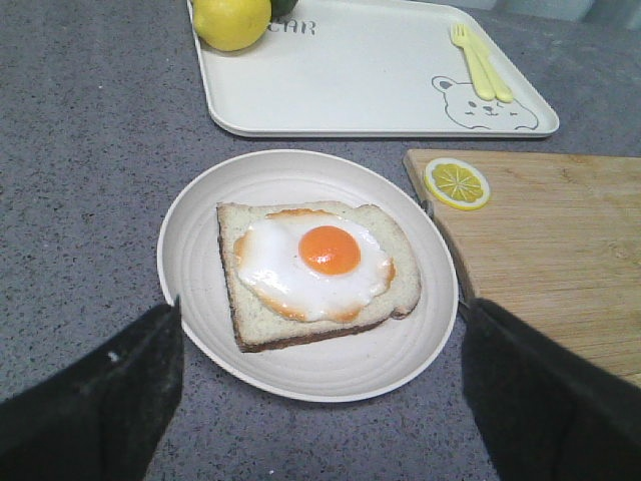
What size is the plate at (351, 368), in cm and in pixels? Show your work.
Actual span ≈ 19.4 cm
Edges: (171, 207), (444, 344)
Span in pixels = √((444 − 171)² + (344 − 207)²) = 305 px
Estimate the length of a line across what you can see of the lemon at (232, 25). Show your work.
Actual span ≈ 7.2 cm
Edges: (193, 25), (266, 25)
Span in pixels = 266 − 193 = 73 px
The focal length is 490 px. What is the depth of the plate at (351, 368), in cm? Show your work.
Distance = focal length × actual span ÷ span in pixels = 490 × 19.4 ÷ 305 = 31.2 cm
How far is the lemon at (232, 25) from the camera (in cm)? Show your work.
Distance = focal length × actual span ÷ span in pixels = 490 × 7.2 ÷ 73 = 48.3 cm
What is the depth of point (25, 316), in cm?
28.1
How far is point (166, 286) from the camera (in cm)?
28.2
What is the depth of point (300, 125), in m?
0.453
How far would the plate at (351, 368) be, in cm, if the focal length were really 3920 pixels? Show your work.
Distance = focal length × actual span ÷ span in pixels = 3920 × 19.4 ÷ 305 = 249.3 cm
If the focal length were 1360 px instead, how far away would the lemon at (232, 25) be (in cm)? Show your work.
Distance = focal length × actual span ÷ span in pixels = 1360 × 7.2 ÷ 73 = 134.1 cm
